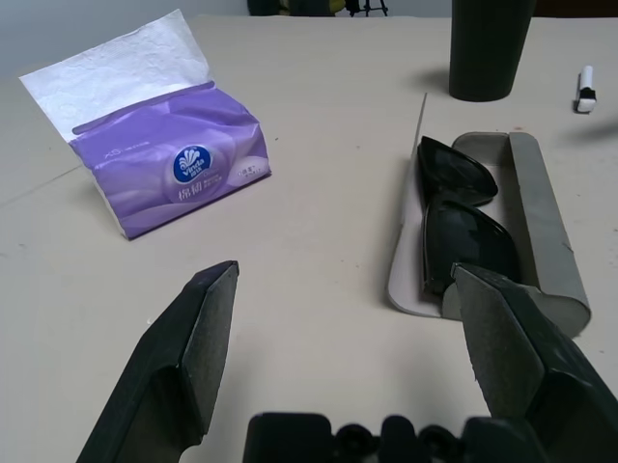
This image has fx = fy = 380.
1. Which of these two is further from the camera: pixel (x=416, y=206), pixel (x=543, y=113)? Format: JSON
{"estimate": "pixel (x=543, y=113)"}
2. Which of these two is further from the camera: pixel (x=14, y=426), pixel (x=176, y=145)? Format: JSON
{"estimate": "pixel (x=176, y=145)"}
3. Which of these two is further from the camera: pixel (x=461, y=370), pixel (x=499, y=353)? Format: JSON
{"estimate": "pixel (x=461, y=370)"}
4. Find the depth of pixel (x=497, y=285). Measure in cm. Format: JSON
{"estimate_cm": 9.7}
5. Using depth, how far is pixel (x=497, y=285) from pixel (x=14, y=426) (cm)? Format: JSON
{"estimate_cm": 20.1}
